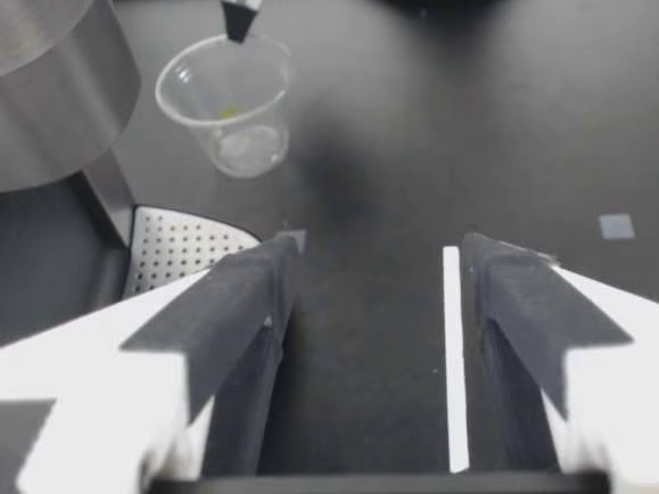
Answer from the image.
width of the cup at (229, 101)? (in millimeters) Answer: about 81mm
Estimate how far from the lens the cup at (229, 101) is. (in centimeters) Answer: about 53.9cm
